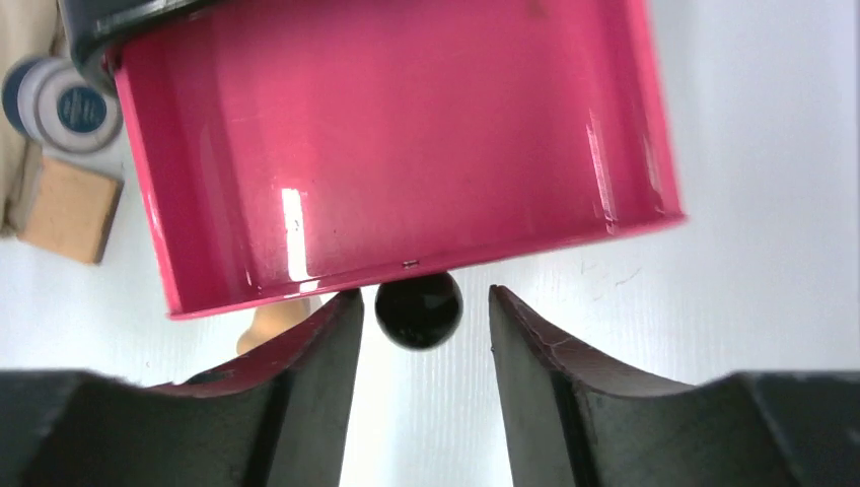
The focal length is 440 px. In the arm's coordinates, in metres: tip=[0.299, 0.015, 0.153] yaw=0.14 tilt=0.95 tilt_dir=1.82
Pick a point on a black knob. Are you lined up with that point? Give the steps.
Black knob: pixel (419, 312)
Where the gripper would land if lowered straight down: (423, 294)
Error right in the picture ≈ 0.002 m
Error up in the picture ≈ -0.004 m
Picture right, in the arm's axes = (cos(yaw), sin(yaw)) = (cos(0.14), sin(0.14)) = (0.990, 0.140)
Picture up, in the arm's axes = (-sin(yaw), cos(yaw)) = (-0.140, 0.990)
Move = error right × picture right + error up × picture up = 0.002 × (0.990, 0.140) + (-0.004) × (-0.140, 0.990) = (0.003, -0.004) m
New position = tip + move = (0.299, 0.015) + (0.003, -0.004) = (0.302, 0.011) m
Distance to move = √(0.003² + (-0.004)²) = 0.005 m
Lined up (within 0.02 m)? 0.005 < 0.02, so yes
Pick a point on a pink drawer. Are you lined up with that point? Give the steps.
Pink drawer: pixel (406, 142)
Where the gripper would land if lowered straight down: (423, 294)
Error right in the picture ≈ -0.007 m
Error up in the picture ≈ 0.056 m
Picture right, in the arm's axes = (cos(yaw), sin(yaw)) = (cos(0.14), sin(0.14)) = (0.990, 0.140)
Picture up, in the arm's axes = (-sin(yaw), cos(yaw)) = (-0.140, 0.990)
Move = error right × picture right + error up × picture up = -0.007 × (0.990, 0.140) + 0.056 × (-0.140, 0.990) = (-0.015, 0.054) m
New position = tip + move = (0.299, 0.015) + (-0.015, 0.054) = (0.284, 0.069) m
Distance to move = √((-0.015)² + 0.054²) = 0.056 m
Lined up (within 0.02 m)? 0.056 ≥ 0.02, so no
